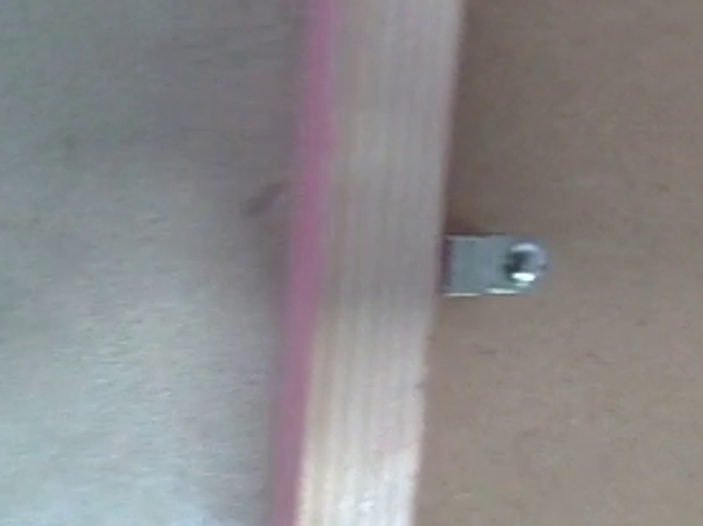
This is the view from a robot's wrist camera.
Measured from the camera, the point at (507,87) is 0.137 metres away.
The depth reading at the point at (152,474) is 0.136 metres.
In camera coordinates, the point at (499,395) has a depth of 0.146 metres.
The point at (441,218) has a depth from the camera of 0.138 metres.
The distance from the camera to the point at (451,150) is 0.137 metres.
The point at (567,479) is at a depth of 0.151 metres.
